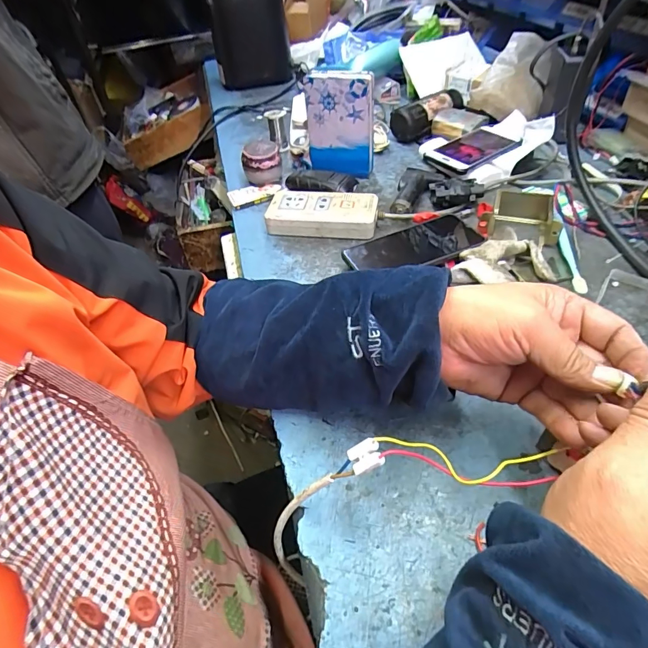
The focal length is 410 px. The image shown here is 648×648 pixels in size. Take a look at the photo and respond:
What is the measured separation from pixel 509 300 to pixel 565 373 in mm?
55

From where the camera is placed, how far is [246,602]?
0.341 meters

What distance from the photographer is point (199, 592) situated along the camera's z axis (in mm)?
310

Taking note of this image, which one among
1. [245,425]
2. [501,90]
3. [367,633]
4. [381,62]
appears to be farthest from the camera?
[245,425]

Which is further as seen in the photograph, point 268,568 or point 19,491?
point 268,568

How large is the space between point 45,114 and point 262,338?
2.369ft

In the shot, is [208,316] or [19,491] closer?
[19,491]

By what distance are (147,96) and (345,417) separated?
1546 millimetres

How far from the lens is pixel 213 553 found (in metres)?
0.342

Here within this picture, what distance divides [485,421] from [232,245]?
17.18 inches

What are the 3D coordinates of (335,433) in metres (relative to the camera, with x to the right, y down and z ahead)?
(0.010, 0.095, 0.360)

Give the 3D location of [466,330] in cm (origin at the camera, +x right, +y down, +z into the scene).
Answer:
(9.3, 0.4, 26.9)

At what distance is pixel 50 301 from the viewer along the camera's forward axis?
0.229 m

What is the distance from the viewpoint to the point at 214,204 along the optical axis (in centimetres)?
83.7

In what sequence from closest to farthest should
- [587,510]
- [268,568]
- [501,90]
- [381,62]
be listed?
[587,510] → [268,568] → [501,90] → [381,62]

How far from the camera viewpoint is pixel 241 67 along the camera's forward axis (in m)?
0.962

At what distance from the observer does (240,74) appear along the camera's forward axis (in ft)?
3.199

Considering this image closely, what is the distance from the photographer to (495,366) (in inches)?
11.49

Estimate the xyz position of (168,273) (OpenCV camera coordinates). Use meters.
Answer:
(-0.141, -0.045, 0.374)

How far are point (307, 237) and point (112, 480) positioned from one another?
0.399 m

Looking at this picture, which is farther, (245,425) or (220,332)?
(245,425)

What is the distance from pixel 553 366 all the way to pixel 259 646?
0.306 meters

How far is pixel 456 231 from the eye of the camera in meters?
0.531
